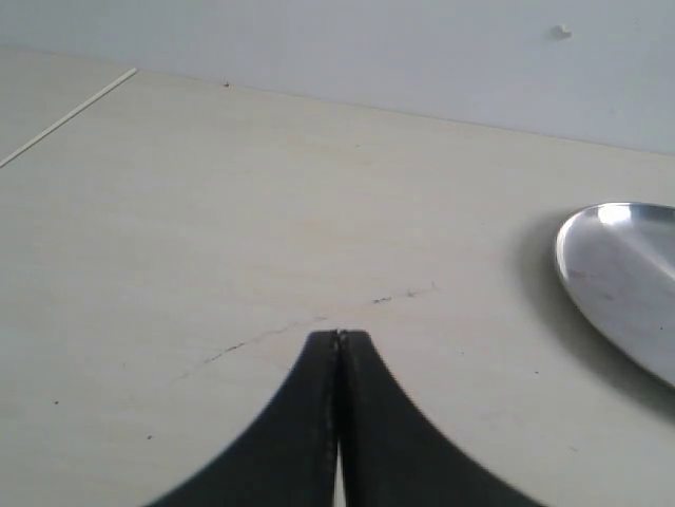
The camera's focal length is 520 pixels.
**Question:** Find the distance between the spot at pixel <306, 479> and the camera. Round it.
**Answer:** ~6 centimeters

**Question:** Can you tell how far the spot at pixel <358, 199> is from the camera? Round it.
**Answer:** ~49 centimeters

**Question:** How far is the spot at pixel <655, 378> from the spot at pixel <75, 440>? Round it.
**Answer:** ~36 centimeters

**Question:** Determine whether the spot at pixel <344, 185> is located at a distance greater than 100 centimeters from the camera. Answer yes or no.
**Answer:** no

